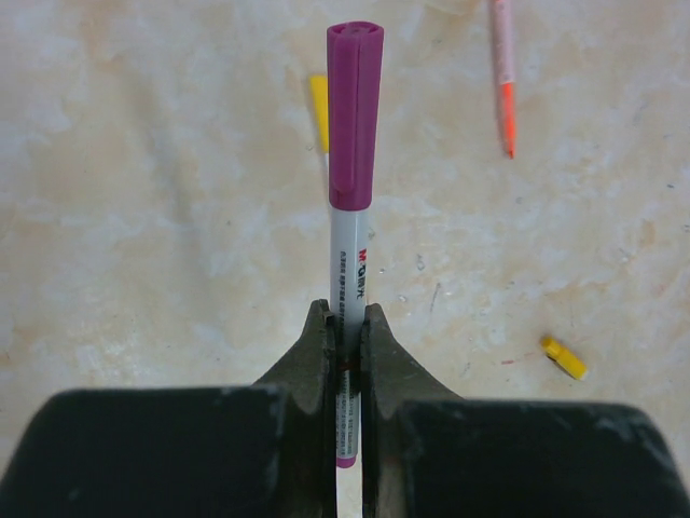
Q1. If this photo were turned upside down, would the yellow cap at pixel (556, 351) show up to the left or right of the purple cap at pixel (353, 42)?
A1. Left.

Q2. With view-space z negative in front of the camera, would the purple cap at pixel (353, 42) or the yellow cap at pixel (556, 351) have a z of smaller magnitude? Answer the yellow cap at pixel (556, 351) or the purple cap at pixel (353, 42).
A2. The purple cap.

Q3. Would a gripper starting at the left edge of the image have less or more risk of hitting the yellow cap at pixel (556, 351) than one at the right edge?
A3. Less.

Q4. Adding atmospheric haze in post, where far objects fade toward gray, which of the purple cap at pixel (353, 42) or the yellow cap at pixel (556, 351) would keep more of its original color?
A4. The purple cap.

